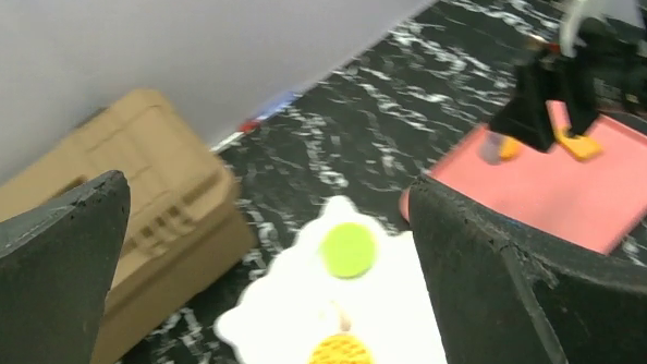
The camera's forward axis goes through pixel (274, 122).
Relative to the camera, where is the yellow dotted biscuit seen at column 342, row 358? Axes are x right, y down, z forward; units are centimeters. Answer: (4.7, 16.3, 32.5)
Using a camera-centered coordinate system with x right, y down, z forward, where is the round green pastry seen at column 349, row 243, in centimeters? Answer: (5.9, 9.7, 37.6)
